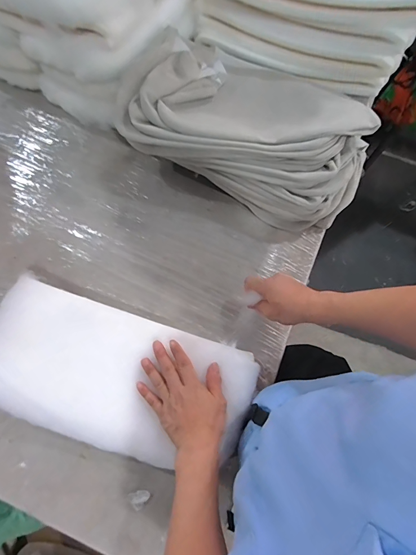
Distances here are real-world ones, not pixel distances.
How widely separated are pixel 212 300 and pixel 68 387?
29.9cm

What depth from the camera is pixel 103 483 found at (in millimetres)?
552

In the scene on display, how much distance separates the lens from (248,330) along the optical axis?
0.63 metres

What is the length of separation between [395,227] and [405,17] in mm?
1087

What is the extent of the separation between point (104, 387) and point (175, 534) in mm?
239

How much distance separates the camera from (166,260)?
2.205 feet

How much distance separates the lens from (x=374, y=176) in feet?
5.11

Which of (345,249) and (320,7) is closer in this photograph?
(320,7)

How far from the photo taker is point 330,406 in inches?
13.27

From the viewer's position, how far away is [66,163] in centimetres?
74.1

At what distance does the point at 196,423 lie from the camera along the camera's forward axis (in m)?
0.48

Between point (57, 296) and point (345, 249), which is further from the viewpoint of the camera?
point (345, 249)

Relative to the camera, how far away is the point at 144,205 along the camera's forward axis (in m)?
0.71

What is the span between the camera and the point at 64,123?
0.77 m

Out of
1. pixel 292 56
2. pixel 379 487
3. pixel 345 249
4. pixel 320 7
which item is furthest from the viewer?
pixel 345 249

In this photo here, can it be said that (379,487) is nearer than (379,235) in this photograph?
Yes

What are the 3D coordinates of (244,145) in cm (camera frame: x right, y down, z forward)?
(6.9, -25.0, 61.3)

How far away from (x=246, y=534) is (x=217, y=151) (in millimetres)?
570

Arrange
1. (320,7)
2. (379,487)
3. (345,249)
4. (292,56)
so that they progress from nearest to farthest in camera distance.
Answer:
1. (379,487)
2. (320,7)
3. (292,56)
4. (345,249)

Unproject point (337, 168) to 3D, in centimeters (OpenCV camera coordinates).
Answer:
(24.5, -20.5, 61.2)

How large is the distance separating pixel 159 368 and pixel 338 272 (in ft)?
3.63

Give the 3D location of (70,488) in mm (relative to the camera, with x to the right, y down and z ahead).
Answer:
(-233, 359, 549)

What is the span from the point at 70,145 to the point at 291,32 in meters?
0.55
